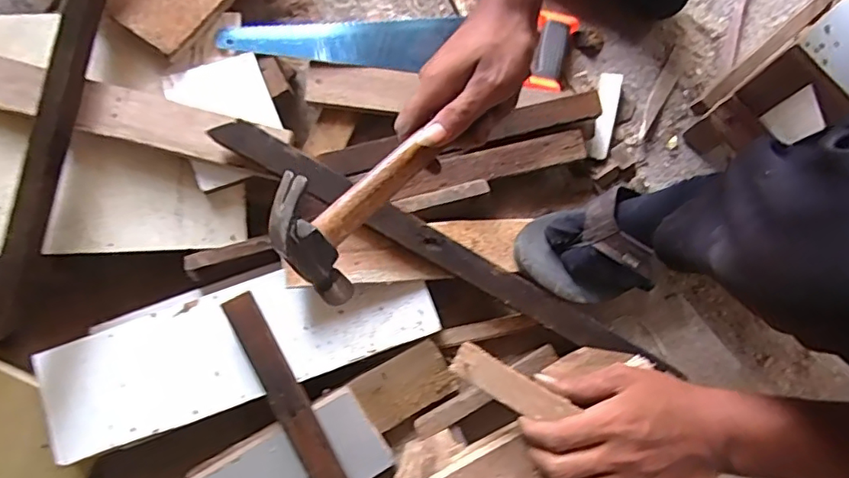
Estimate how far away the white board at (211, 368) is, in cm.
58.8
